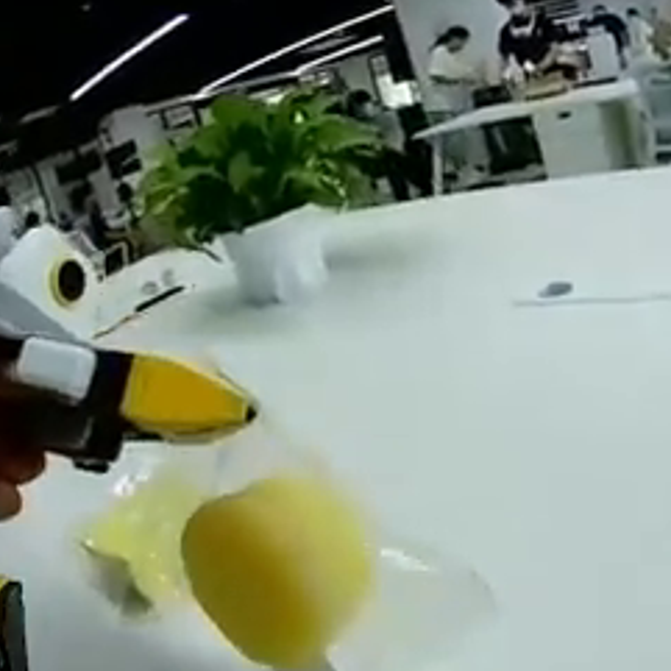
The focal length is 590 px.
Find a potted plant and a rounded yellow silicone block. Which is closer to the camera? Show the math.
Potted plant: pixel (238, 185), depth ≈ 77.3 cm
Rounded yellow silicone block: pixel (279, 569), depth ≈ 18.5 cm
Comparison: 18.5 < 77.3
Answer: rounded yellow silicone block
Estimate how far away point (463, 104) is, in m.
5.250
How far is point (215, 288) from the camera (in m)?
1.146
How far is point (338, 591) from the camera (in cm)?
19.2
